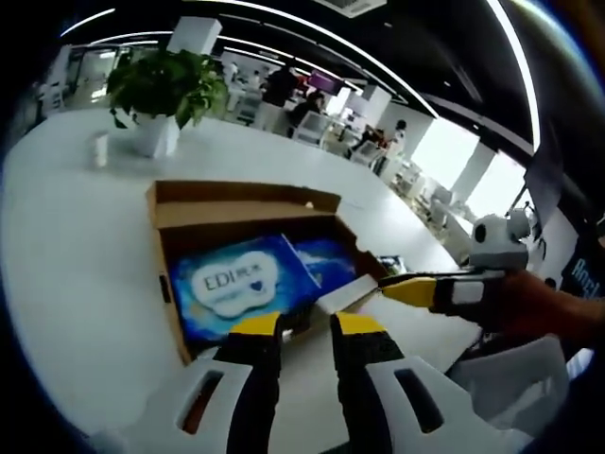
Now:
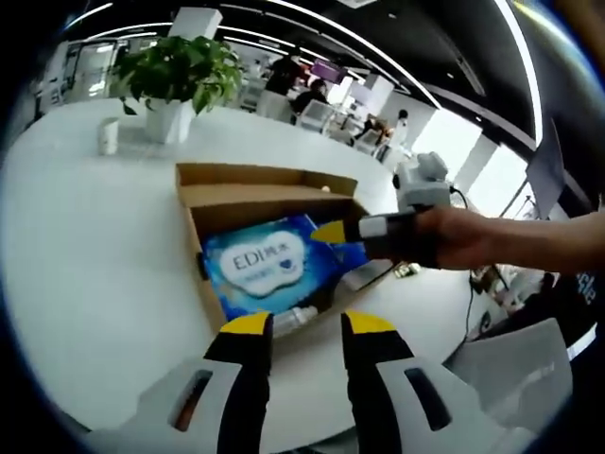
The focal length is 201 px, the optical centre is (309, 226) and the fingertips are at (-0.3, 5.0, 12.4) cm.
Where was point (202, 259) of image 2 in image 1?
[169, 281]
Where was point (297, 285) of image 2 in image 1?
[268, 308]
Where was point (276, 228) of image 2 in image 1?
[250, 248]
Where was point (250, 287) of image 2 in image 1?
[219, 308]
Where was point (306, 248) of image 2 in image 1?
[280, 269]
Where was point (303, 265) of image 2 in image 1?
[275, 287]
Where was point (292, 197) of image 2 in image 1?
[270, 215]
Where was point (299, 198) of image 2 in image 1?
[277, 216]
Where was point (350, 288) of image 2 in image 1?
[325, 312]
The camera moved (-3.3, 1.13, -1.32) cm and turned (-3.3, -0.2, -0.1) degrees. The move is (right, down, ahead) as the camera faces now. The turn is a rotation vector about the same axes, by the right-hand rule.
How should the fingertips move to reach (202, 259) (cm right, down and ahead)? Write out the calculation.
Match in image 1: (169, 281)
Lens distortion: too large to triangulate
Estimated depth ≈ 15.6 cm
Right of the camera ≈ -9.3 cm
Down from the camera ≈ 2.9 cm
From the fingertips = (right, down, depth) - fingertips = (-9.3, 2.9, 15.6) - (-0.3, 5.0, 12.4) = (-9.0, -2.1, 3.2) cm
Between the fingers? no
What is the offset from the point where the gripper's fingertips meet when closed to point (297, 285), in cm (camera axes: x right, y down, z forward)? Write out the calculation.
Match in image 1: (268, 308)
Lens distortion: too large to triangulate
Estimated depth ≈ 23.5 cm
Right of the camera ≈ -1.4 cm
Down from the camera ≈ 7.1 cm
From the fingertips = (right, down, depth) - fingertips = (-1.4, 7.1, 23.5) - (-0.3, 5.0, 12.4) = (-1.1, 2.1, 11.1) cm
Between the fingers? no
